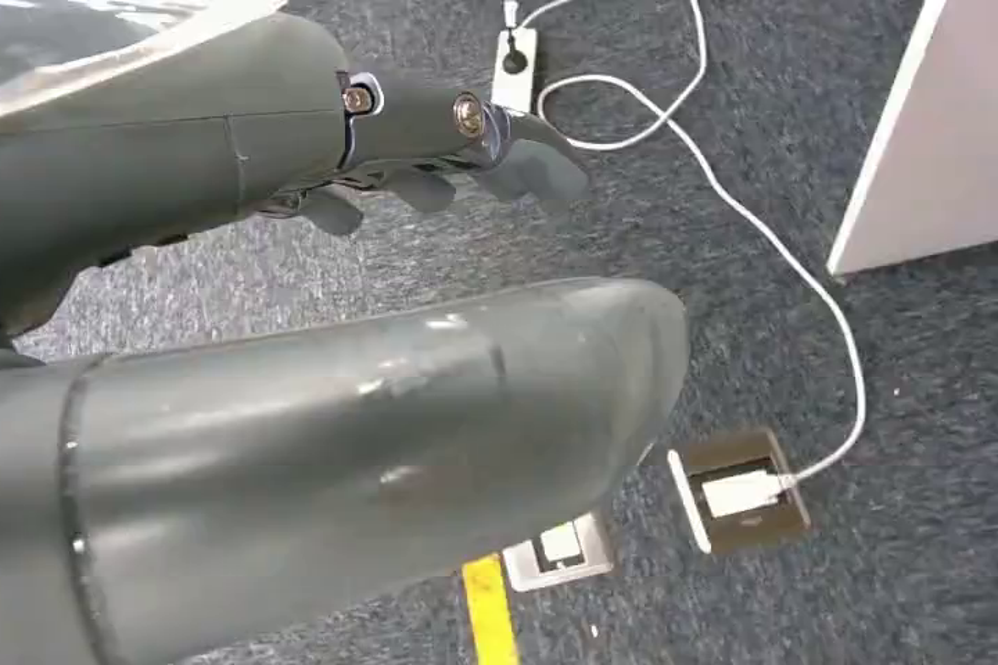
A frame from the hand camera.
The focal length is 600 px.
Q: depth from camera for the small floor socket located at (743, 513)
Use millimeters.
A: 655
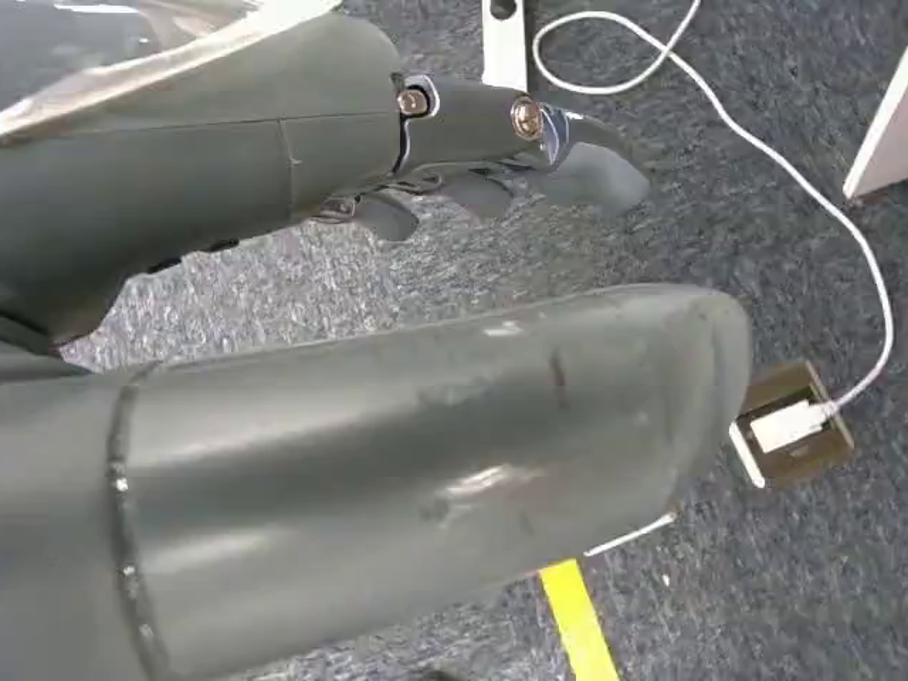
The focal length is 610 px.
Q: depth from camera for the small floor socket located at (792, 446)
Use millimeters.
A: 691
